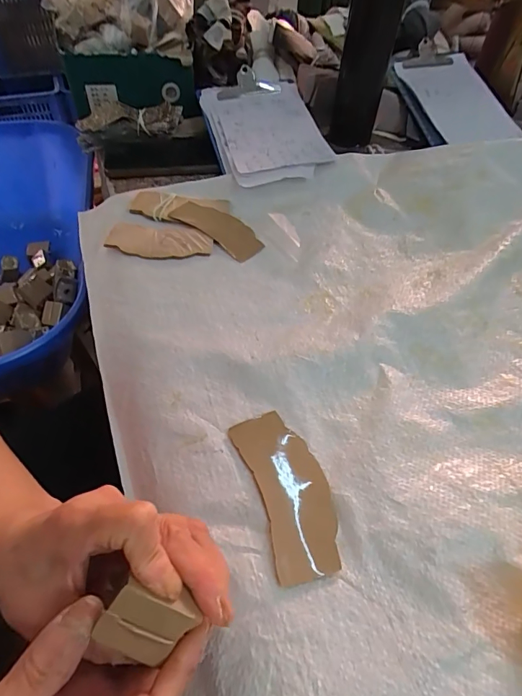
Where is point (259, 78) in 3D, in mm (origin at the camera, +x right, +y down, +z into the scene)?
(-2, -396, 600)

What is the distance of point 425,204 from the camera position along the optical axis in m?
0.491

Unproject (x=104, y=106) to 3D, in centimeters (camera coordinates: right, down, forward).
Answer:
(-21.7, -33.4, 56.4)

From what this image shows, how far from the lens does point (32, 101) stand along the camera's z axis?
1.579 m

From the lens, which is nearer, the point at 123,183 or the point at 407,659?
the point at 407,659

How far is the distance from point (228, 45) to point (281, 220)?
300 millimetres

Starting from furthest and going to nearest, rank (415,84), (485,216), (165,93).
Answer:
(415,84) → (165,93) → (485,216)

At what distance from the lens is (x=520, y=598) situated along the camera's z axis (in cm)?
24.8

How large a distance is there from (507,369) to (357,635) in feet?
0.831

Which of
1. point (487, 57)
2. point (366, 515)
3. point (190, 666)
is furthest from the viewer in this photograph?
point (487, 57)

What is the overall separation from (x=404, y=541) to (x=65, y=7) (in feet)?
2.686

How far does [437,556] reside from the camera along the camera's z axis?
0.254 m

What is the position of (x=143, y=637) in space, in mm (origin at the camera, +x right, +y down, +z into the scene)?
(-53, 129, 182)

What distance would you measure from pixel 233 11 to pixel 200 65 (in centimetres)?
8.9

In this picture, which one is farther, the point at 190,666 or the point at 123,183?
the point at 123,183

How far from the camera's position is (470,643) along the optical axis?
0.231 metres

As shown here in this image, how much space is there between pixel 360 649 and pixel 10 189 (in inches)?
37.13

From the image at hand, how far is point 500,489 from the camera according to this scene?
286 millimetres

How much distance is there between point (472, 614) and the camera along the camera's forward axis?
240mm

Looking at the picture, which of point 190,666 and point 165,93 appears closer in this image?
point 190,666

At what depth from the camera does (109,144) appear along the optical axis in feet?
1.876

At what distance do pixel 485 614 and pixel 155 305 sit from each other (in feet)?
1.096

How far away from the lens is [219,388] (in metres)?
0.329
